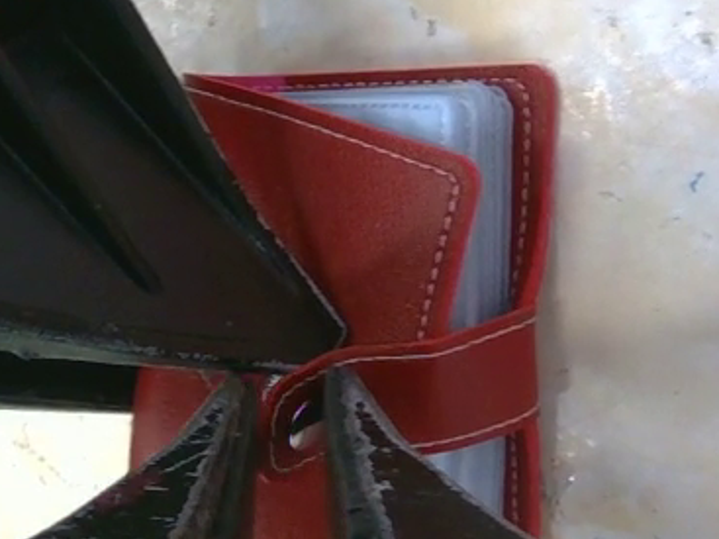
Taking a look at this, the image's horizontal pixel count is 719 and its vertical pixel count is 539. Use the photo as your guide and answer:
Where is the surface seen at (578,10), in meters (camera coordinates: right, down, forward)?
(0.037, -0.044, 0.145)

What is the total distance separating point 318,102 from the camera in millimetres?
162

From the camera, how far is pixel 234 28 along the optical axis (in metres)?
0.189

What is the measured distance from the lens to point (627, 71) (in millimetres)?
143

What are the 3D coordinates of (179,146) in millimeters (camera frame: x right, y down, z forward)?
(-30, -21, 141)

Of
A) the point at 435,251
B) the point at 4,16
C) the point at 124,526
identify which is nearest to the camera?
the point at 124,526

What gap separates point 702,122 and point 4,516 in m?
0.258

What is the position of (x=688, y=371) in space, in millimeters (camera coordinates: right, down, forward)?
(55, 17, 147)

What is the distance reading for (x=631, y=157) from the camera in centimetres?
14.5

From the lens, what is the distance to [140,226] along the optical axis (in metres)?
0.135

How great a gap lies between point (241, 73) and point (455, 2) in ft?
0.180

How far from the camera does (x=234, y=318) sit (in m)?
0.142

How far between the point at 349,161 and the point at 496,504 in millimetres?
70

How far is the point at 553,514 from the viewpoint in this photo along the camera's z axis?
0.166m

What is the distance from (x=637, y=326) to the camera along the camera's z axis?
15.0 centimetres

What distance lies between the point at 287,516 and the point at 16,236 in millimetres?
67

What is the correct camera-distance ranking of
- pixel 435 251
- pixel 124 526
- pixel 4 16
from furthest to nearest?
pixel 435 251 > pixel 4 16 > pixel 124 526

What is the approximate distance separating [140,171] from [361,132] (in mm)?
39

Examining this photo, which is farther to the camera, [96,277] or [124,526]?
[96,277]

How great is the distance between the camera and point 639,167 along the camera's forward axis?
0.144 metres

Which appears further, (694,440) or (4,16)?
(694,440)

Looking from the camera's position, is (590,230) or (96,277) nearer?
(96,277)
